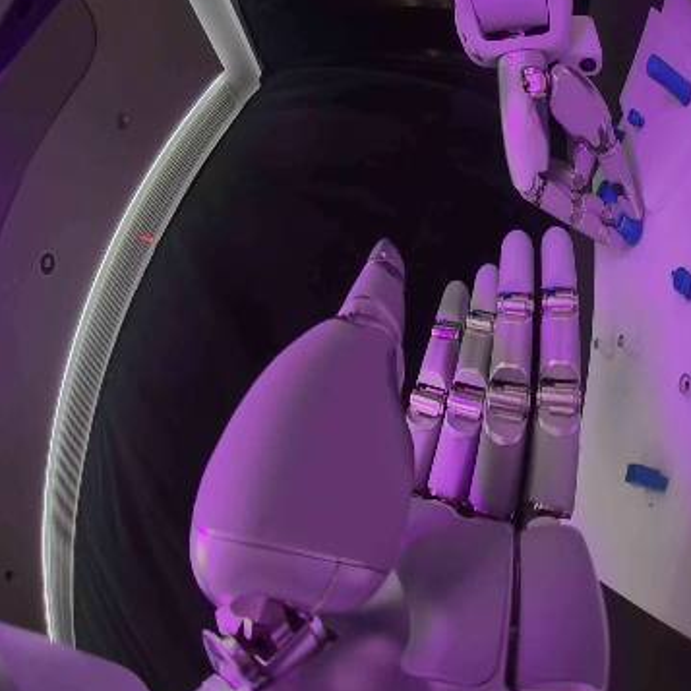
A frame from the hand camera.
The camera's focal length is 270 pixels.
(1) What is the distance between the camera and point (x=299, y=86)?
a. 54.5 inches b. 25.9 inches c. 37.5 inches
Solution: c. 37.5 inches
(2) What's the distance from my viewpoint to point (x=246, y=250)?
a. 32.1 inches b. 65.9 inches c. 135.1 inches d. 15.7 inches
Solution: a. 32.1 inches
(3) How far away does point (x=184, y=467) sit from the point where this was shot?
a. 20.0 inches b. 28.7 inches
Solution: b. 28.7 inches
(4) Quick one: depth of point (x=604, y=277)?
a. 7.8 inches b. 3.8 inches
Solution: a. 7.8 inches
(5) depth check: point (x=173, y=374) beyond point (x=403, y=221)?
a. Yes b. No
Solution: a. Yes
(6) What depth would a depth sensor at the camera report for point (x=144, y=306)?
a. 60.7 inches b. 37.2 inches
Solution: b. 37.2 inches
